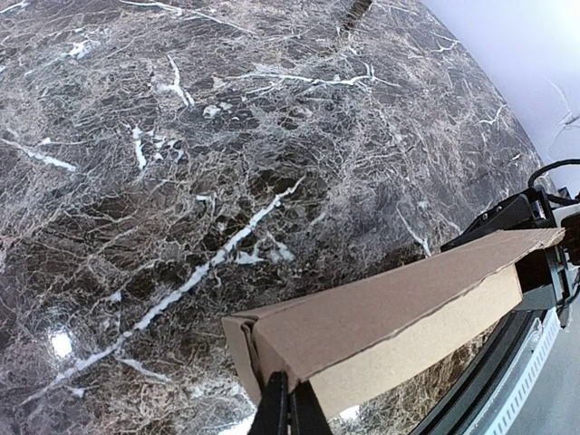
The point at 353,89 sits 32.6 centimeters from the camera.
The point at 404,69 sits 38.5 centimeters from the camera.
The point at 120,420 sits 15.2 centimeters from the camera.
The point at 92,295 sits 17.5 centimeters from the camera.
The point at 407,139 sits 32.7 centimeters from the camera.
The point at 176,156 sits 22.9 centimeters from the camera.
